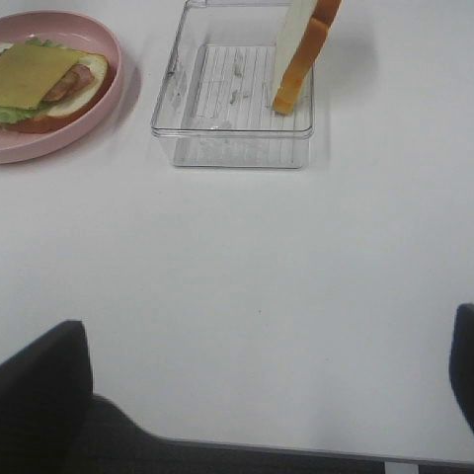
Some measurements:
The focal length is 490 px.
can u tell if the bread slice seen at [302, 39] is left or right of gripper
right
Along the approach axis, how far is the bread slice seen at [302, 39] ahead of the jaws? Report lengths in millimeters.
313 millimeters
